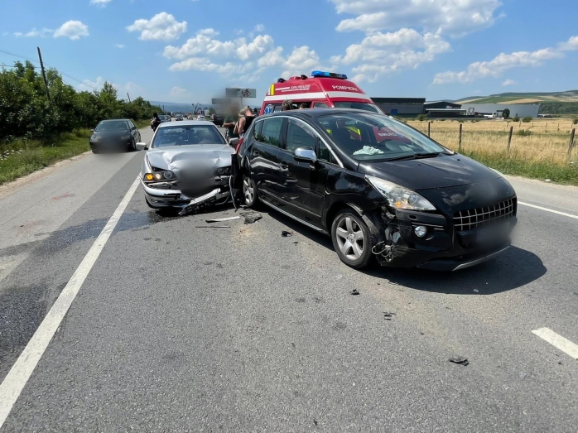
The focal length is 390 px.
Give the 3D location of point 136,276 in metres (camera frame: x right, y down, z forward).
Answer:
(-1.70, 0.66, 4.29)

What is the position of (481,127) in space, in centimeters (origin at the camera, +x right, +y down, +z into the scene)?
(2576, -1185, 5156)

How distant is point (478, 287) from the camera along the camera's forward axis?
148 inches

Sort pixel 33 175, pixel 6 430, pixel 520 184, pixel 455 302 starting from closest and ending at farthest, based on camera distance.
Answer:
1. pixel 6 430
2. pixel 455 302
3. pixel 520 184
4. pixel 33 175

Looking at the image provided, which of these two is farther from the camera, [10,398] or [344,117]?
[344,117]

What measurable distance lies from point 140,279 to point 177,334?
1299 mm

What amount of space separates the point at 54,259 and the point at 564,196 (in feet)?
30.2

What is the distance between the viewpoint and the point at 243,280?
13.5ft

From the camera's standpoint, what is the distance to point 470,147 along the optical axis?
15.6m

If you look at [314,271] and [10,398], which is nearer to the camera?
[10,398]

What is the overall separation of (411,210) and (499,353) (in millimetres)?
1361

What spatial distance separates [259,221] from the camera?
6.31 meters

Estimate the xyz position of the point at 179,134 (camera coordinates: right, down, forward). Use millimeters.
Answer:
(-2320, -1733, 8148)

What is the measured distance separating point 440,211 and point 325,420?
214 cm

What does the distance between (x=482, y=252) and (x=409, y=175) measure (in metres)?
1.02

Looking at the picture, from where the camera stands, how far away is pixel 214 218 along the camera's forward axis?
6.62 m

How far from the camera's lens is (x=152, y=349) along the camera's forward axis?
2947 millimetres

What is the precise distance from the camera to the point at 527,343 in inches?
114

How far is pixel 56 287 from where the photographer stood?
4062 mm

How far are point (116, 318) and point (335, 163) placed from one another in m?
2.73

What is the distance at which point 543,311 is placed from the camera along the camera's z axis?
10.9ft

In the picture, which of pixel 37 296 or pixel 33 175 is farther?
pixel 33 175

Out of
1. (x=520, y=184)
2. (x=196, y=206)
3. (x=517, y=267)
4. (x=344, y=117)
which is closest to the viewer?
(x=517, y=267)
